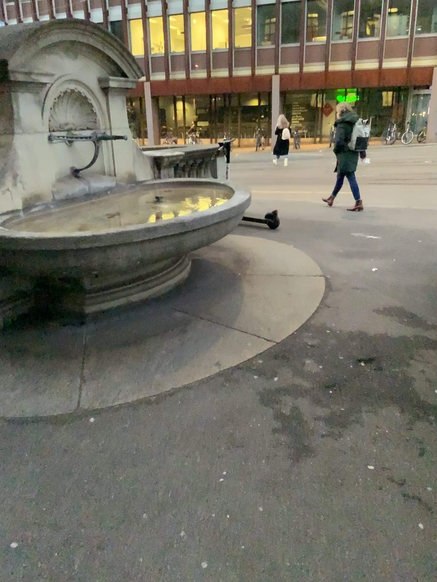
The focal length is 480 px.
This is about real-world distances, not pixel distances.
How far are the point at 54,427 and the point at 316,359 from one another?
160cm

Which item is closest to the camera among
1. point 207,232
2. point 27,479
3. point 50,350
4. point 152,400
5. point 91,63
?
point 27,479

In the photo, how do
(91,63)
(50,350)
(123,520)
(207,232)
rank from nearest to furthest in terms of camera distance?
(123,520), (50,350), (207,232), (91,63)

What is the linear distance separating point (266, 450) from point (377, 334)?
5.04 feet

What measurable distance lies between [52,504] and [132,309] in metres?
2.07

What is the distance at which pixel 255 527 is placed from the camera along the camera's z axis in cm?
181

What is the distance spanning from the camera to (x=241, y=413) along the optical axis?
251 centimetres

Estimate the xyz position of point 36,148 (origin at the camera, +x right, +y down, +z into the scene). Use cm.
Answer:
(-143, -108, 382)

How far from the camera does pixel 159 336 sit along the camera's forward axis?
341cm

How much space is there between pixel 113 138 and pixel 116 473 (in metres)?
3.59

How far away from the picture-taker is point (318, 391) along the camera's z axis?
8.89 feet

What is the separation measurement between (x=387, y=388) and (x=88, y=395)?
1.66 meters

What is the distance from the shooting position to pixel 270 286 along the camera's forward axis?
4.32 m

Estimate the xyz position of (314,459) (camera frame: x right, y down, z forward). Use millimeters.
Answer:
(430, 779, 2160)

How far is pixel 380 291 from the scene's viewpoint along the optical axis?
4.22 meters

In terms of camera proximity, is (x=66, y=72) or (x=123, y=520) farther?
(x=66, y=72)

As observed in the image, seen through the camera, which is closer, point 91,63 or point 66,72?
point 66,72

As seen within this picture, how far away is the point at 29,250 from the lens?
9.87ft

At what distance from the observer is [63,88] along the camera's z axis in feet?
13.2

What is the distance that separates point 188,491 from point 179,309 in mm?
2006

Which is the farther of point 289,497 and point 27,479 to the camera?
point 27,479

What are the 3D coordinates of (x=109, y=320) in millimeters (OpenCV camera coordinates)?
(-824, 274, 3688)

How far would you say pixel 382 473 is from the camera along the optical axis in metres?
2.06
